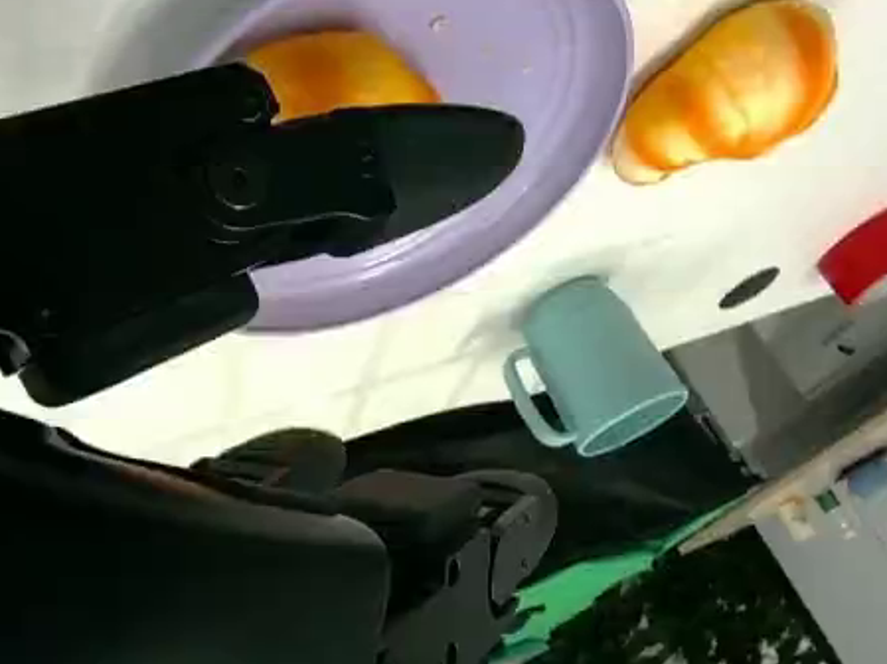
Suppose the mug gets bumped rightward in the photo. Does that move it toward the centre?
no
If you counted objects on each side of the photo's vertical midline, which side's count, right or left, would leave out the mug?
left
